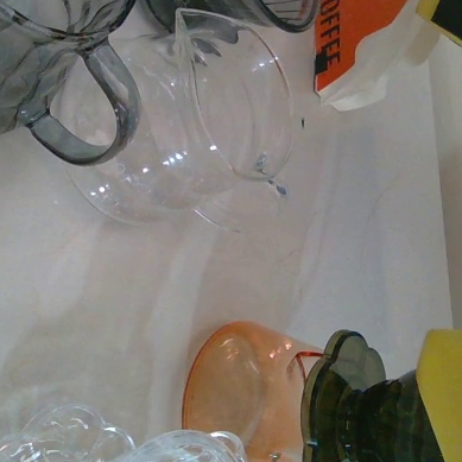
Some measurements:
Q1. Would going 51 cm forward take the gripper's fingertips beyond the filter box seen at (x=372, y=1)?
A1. Yes.

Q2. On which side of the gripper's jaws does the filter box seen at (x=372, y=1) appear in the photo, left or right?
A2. Right.

